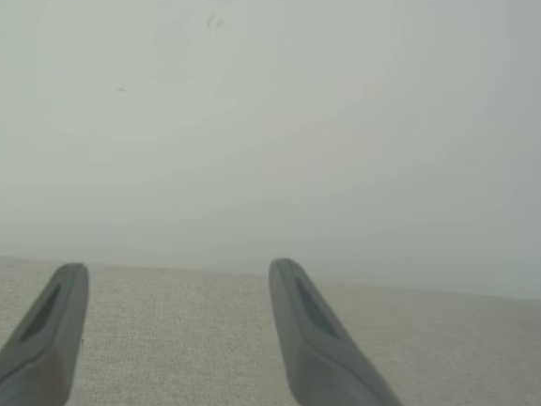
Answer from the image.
A string stretched from the surface at x=304, y=380 to the surface at x=190, y=63 would measure 56 centimeters.
In the comparison between the surface at x=304, y=380 and the surface at x=312, y=129, the closer to the camera is the surface at x=304, y=380.
The Euclidean distance from the surface at x=312, y=129 to the surface at x=235, y=60 measures 14 centimeters.
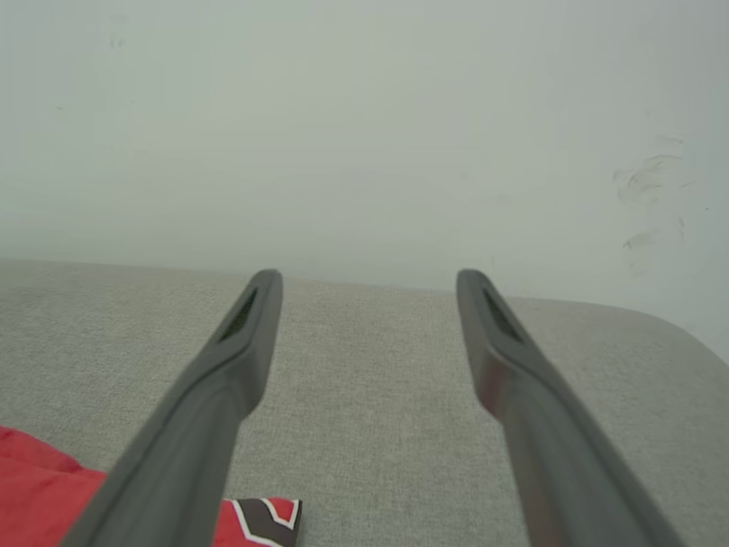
A string stretched from the surface at x=630, y=224 to the surface at x=294, y=444 would measure 58 centimeters.
In the comparison between the surface at x=294, y=444 and the surface at x=693, y=90, the closer to the camera is the surface at x=294, y=444.
The Euclidean distance from the surface at x=693, y=90 to the surface at x=442, y=130 measures 32 centimeters.
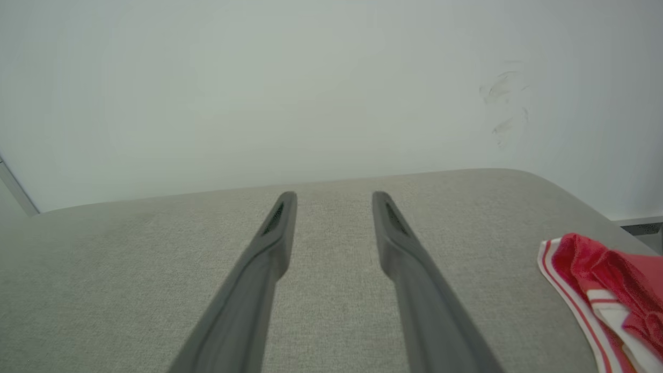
A string stretched from the surface at x=183, y=196 to the surface at x=229, y=110 would measure 23 centimeters.
In the comparison between the surface at x=523, y=153 and the surface at x=333, y=213, the closer to the camera is the surface at x=333, y=213.
The Euclidean distance from the surface at x=278, y=75 to the surface at x=333, y=213 measures 38 centimeters.
